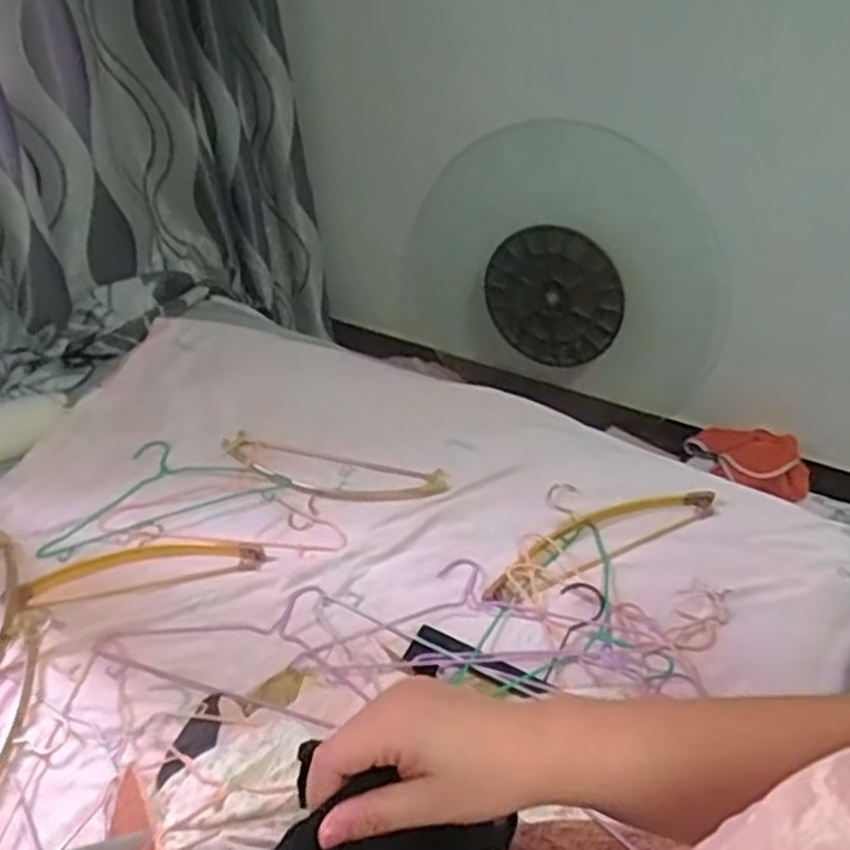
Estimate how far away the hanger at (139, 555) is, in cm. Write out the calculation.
Edge pixels: (20, 587), (260, 545)
Real span ≈ 35.3 cm
Span in the image = √((260 - 20)² + (587 - 545)²) = 244 px
Focal length ≈ 810 px
Distance from the camera = focal length × real span / span in the image = 810 × 35.3 / 244 = 117.2 cm
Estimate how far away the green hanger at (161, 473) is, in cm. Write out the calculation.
Edge pixels: (36, 557), (265, 479)
Real span ≈ 38.9 cm
Span in the image = √((265 - 36)² + (557 - 479)²) = 242 px
Distance from the camera = focal length × real span / span in the image = 810 × 38.9 / 242 = 130.2 cm
